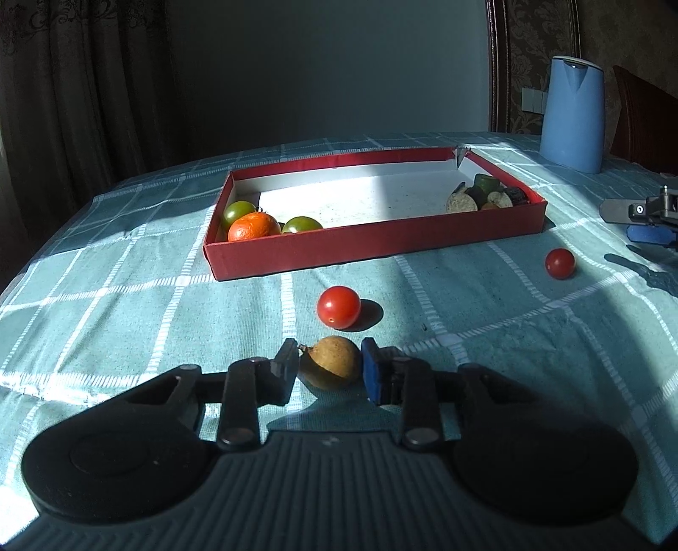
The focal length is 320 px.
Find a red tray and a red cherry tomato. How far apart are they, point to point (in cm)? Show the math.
Red tray: pixel (380, 173), depth ~ 39.8 cm
Red cherry tomato: pixel (337, 307), depth ~ 18.1 cm
Difference across the image ~ 16.0 cm
Depth difference = 39.8 - 18.1 = 21.7 cm
Total distance = sqrt(difference across the image**2 + depth difference**2) = sqrt(16.0**2 + 21.7**2) = 27.0 cm
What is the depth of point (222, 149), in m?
1.219
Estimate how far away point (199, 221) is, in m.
0.338
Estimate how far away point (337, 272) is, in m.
0.240
